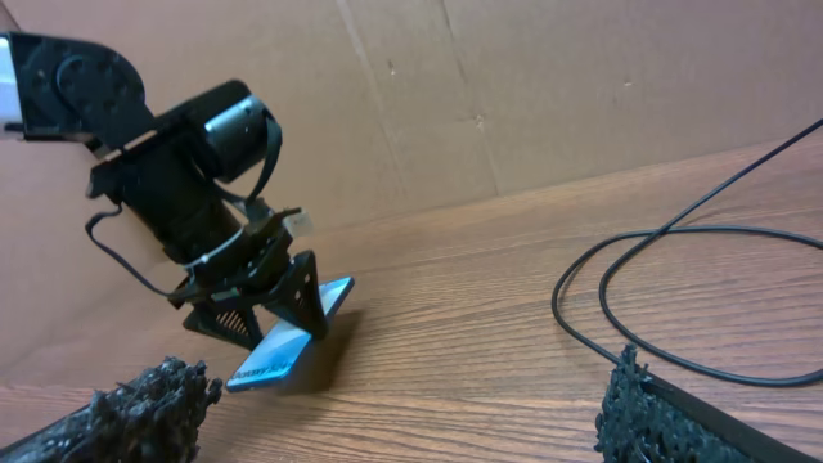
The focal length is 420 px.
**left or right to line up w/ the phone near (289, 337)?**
Left.

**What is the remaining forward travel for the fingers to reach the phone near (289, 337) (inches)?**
9.3 inches.

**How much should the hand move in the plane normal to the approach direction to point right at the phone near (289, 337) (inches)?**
Left: 4.4 inches and down: 7.1 inches.

